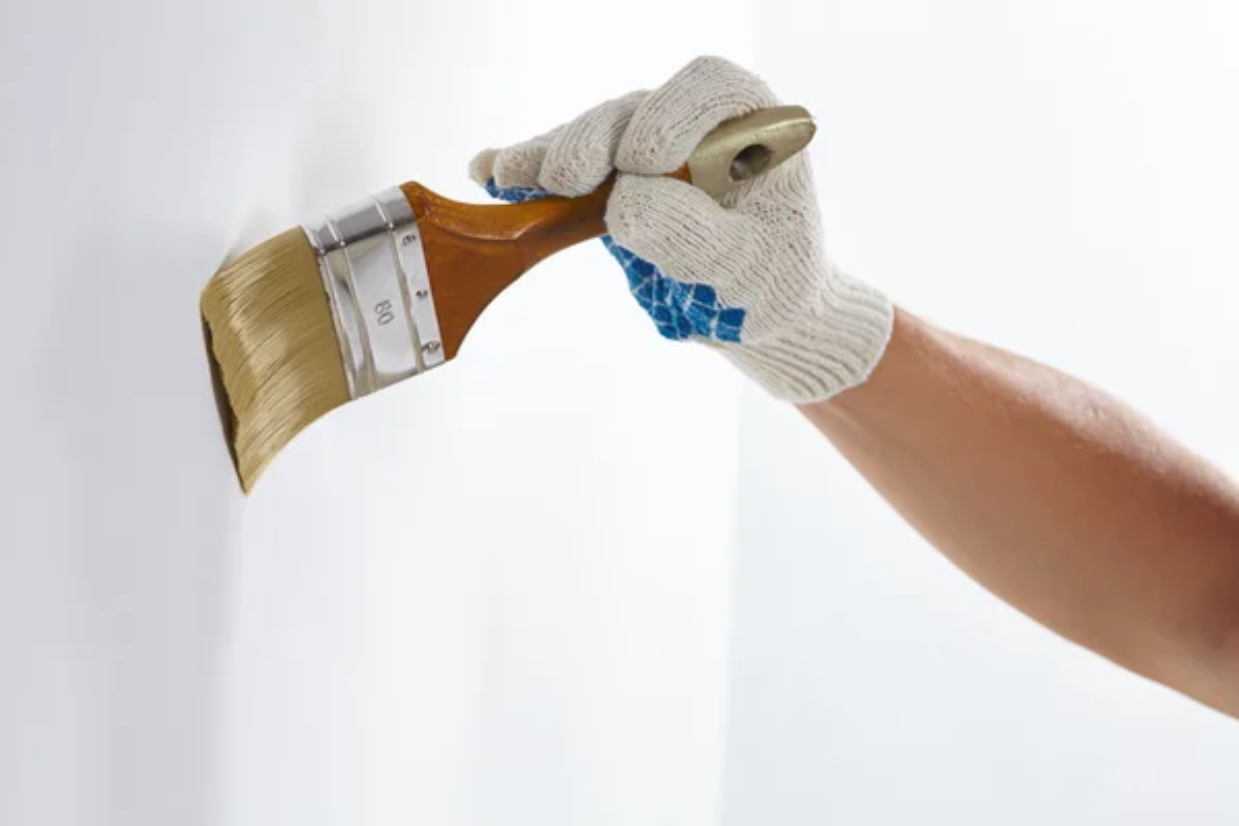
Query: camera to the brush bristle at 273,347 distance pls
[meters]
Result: approximately 0.78m
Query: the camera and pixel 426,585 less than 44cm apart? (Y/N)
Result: N
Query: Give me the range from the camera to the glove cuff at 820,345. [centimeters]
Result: approximately 89cm
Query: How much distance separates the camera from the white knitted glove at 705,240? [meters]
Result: approximately 0.82m
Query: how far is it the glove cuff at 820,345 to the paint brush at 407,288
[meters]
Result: approximately 0.19m
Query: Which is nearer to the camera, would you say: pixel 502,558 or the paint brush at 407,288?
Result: the paint brush at 407,288
